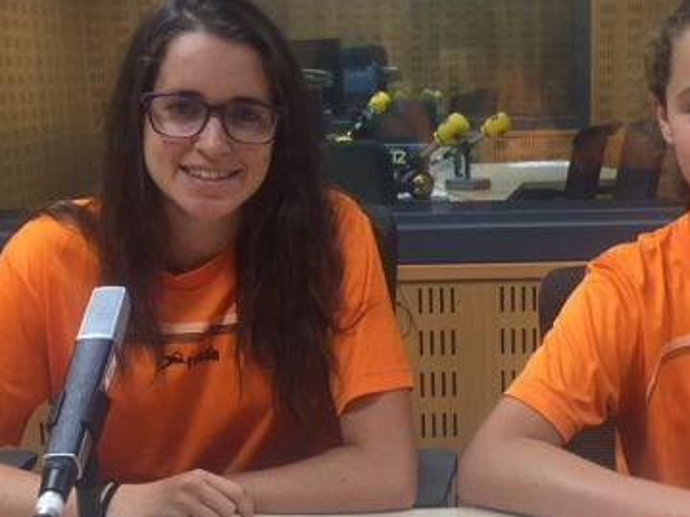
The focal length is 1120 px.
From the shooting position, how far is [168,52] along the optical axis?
1.41m

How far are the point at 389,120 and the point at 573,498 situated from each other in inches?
111

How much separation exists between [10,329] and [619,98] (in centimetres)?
315

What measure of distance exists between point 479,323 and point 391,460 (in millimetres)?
1116

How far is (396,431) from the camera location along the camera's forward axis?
4.49 ft

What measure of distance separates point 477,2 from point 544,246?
2.58 m

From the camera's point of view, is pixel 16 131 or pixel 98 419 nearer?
pixel 98 419

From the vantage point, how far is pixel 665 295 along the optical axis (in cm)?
139

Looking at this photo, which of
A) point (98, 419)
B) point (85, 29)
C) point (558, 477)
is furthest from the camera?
point (85, 29)

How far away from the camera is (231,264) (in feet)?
4.88

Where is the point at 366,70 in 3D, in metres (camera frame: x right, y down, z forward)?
(0.08, -0.68, 4.10)

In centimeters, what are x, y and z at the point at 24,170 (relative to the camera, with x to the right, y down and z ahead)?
(-92, -25, 337)

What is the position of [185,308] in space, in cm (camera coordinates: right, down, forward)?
(-20, 7, 147)

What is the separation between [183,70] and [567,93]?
141 inches

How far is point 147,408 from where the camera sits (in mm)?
1459

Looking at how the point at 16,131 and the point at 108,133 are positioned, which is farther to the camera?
the point at 16,131

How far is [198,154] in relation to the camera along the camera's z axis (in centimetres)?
139

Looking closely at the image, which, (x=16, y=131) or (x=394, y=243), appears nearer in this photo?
(x=394, y=243)

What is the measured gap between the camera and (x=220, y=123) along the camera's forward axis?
1.39 meters

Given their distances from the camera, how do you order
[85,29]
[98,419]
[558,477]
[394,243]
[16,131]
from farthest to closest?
[85,29] → [16,131] → [394,243] → [558,477] → [98,419]

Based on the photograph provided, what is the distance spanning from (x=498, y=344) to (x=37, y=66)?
208 cm

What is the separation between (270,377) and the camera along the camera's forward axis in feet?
4.76

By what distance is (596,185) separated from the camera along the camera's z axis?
10.3 ft
